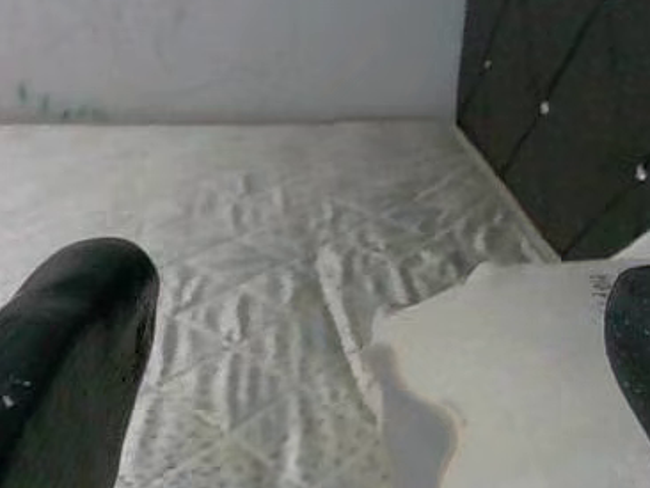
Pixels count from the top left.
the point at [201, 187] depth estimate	112 cm
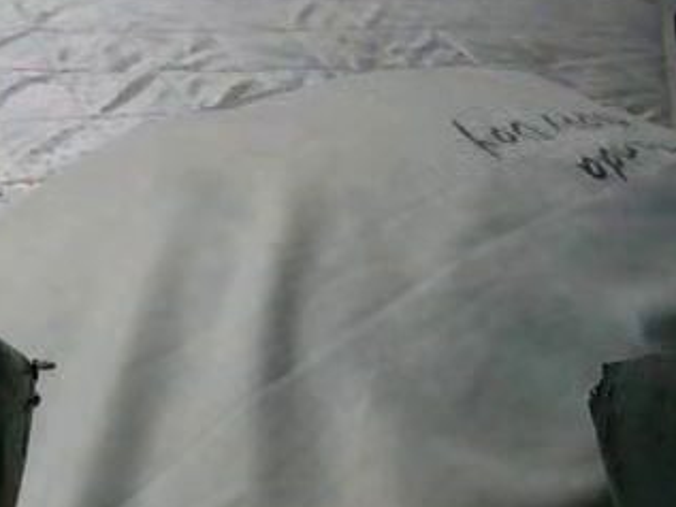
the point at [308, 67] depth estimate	90 cm
